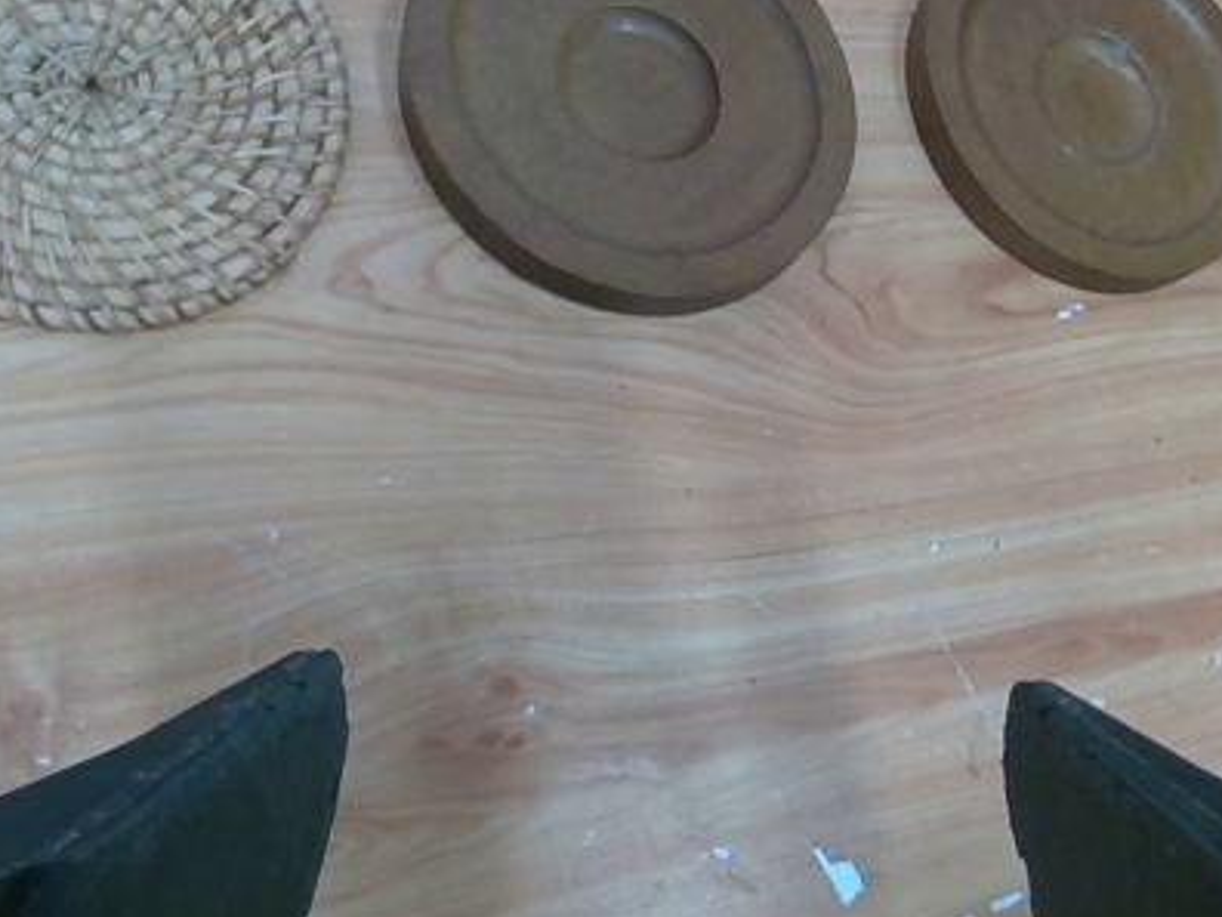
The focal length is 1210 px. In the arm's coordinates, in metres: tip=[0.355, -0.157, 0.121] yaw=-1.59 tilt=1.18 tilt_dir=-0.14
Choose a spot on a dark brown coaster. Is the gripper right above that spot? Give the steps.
Dark brown coaster: pixel (618, 75)
Spot straight below the gripper: (520, 776)
Error right in the picture ≈ 0.010 m
Error up in the picture ≈ 0.161 m
Picture right, in the arm's axes = (cos(yaw), sin(yaw)) = (cos(-1.59), sin(-1.59)) = (-0.019, -1.000)
Picture up, in the arm's axes = (-sin(yaw), cos(yaw)) = (1.000, -0.019)
Move = error right × picture right + error up × picture up = 0.010 × (-0.019, -1.000) + 0.161 × (1.000, -0.019) = (0.161, -0.013) m
New position = tip + move = (0.355, -0.157) + (0.161, -0.013) = (0.516, -0.170) m
Distance to move = √(0.161² + (-0.013)²) = 0.162 m
Lined up (within 0.02 m)? 0.162 ≥ 0.02, so no
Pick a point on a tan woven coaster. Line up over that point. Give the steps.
Tan woven coaster: pixel (63, 91)
Spot straight below the gripper: (520, 776)
Error right in the picture ≈ -0.106 m
Error up in the picture ≈ 0.131 m
Picture right, in the arm's axes = (cos(yaw), sin(yaw)) = (cos(-1.59), sin(-1.59)) = (-0.019, -1.000)
Picture up, in the arm's axes = (-sin(yaw), cos(yaw)) = (1.000, -0.019)
Move = error right × picture right + error up × picture up = -0.106 × (-0.019, -1.000) + 0.131 × (1.000, -0.019) = (0.133, 0.104) m
New position = tip + move = (0.355, -0.157) + (0.133, 0.104) = (0.488, -0.053) m
Distance to move = √(0.133² + 0.104²) = 0.169 m
Lined up before moving (within 0.02 m)? 0.169 ≥ 0.02, so no
